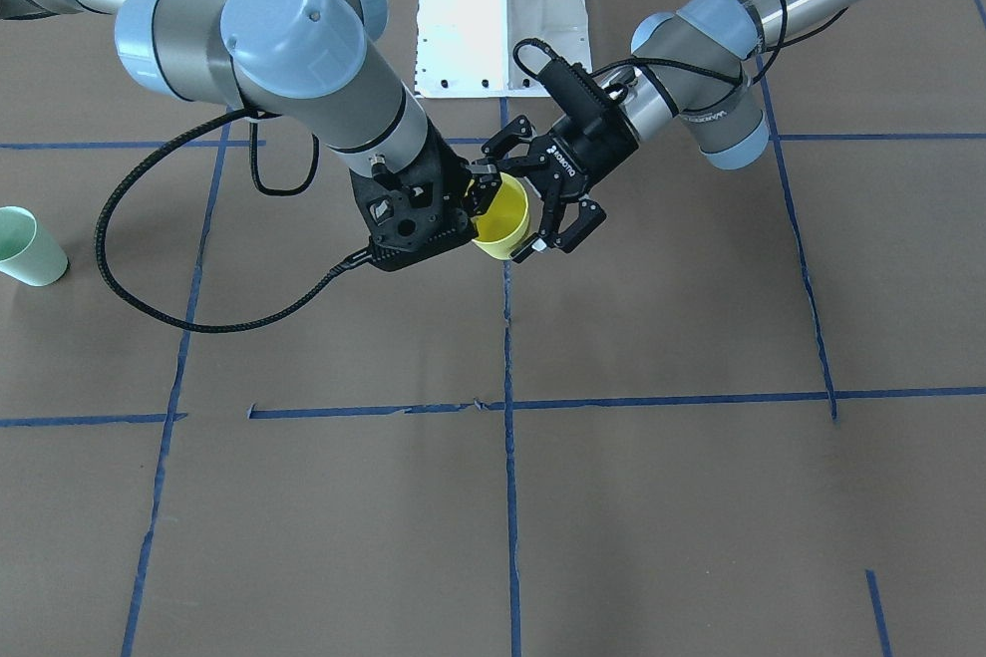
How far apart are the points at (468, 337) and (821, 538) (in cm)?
48.1
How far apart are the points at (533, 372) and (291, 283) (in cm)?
33.5
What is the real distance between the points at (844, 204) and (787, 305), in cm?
18.7
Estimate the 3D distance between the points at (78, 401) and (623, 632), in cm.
68.6
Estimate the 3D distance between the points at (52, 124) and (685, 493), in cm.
100.3
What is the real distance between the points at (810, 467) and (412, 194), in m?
0.569
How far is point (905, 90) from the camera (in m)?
1.069
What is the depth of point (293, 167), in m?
0.965
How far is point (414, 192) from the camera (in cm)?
54.2
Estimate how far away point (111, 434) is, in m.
0.804
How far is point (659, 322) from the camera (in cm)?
88.9
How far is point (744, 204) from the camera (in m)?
0.972
